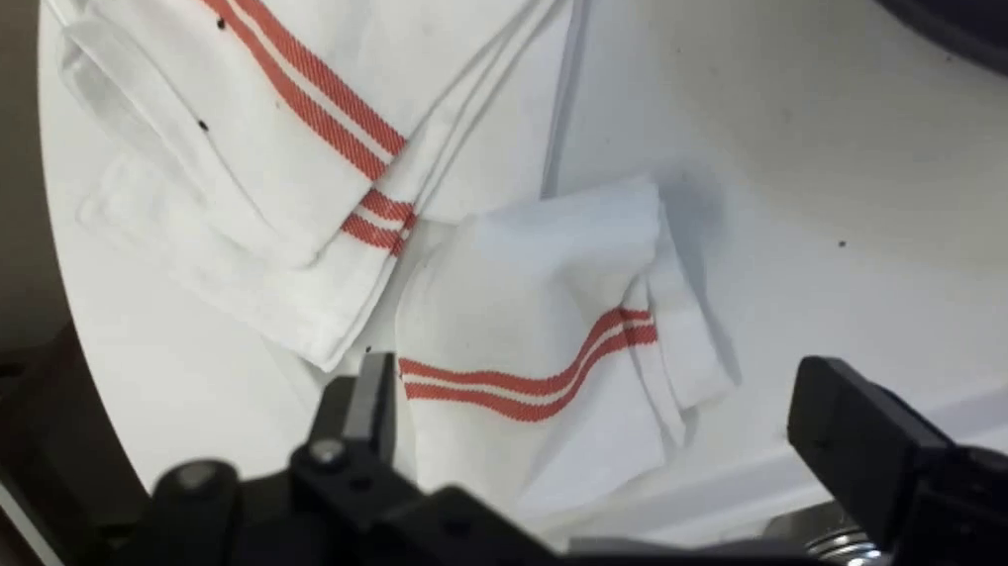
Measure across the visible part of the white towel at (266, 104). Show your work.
Real span ≈ 20.2 cm
Opposite edges: (84, 104), (554, 104)
Span in the image = 554 − 84 = 470 px
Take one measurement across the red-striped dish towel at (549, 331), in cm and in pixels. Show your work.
Real span ≈ 15.3 cm
Opposite edges: (518, 206), (591, 500)
Span in the image = √((591 − 518)² + (500 − 206)²) = 303 px
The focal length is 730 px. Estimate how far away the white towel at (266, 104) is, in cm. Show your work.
Depth = focal length × real span ÷ span in the image = 730 × 20.2 ÷ 470 = 31.4 cm
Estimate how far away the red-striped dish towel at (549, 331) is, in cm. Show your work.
Depth = focal length × real span ÷ span in the image = 730 × 15.3 ÷ 303 = 36.9 cm
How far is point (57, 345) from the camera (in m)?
0.91
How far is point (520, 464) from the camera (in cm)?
35.6
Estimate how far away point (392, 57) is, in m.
0.32
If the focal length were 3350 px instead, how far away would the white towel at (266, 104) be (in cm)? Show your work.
Depth = focal length × real span ÷ span in the image = 3350 × 20.2 ÷ 470 = 144.0 cm
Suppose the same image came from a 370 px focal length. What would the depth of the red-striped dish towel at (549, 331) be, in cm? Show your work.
Depth = focal length × real span ÷ span in the image = 370 × 15.3 ÷ 303 = 18.7 cm
